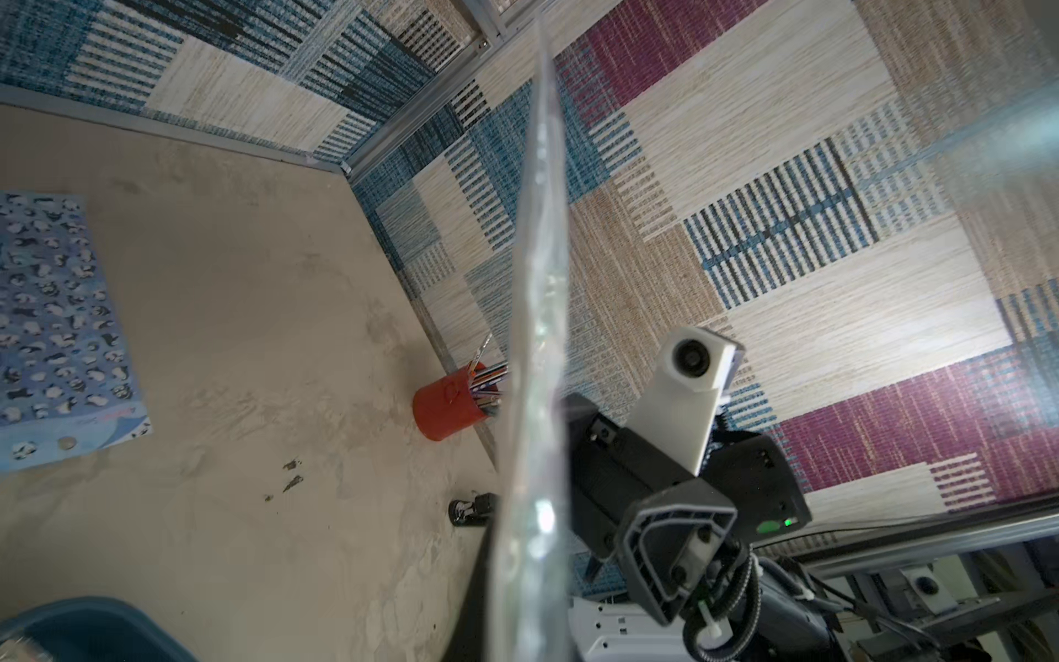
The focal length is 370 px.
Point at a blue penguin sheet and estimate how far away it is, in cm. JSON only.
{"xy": [71, 407], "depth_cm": 28.6}
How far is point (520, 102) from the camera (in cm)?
64.9
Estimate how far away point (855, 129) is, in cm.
52.6
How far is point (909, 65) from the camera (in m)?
0.498
